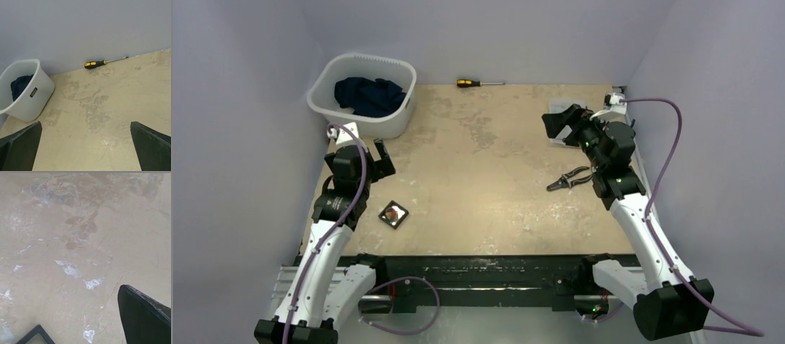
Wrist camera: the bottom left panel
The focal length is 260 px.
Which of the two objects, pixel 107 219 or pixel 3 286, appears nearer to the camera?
pixel 3 286

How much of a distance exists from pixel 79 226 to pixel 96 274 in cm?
7.6

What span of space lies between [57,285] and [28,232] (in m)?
0.086

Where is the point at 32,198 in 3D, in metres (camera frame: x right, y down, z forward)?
(-0.079, -0.090, 0.374)

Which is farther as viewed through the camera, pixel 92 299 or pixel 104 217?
pixel 104 217

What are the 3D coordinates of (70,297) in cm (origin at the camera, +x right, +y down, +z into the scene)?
(-2.1, 5.3, 35.8)

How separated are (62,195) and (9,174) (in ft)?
0.285

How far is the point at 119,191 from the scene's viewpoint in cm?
40.7

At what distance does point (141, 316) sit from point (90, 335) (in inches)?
9.98

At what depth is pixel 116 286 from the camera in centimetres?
37.5

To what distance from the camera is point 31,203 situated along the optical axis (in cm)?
37.2

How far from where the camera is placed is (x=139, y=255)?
393mm

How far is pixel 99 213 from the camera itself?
0.392 meters

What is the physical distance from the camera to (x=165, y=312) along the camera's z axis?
0.343 feet

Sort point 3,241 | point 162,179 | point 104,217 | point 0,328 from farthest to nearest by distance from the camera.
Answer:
point 162,179 > point 104,217 > point 3,241 > point 0,328

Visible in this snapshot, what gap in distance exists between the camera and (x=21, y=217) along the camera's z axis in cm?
36.5

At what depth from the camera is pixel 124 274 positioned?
382 millimetres

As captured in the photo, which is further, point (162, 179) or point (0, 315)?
point (162, 179)

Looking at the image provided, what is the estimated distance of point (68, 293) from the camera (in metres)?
0.358

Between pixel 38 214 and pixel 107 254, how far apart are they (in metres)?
0.117

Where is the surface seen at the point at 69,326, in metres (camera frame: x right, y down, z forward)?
(-0.023, 0.091, 0.350)

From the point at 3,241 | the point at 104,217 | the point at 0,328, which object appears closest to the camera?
the point at 0,328

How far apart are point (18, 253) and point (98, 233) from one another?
122 millimetres
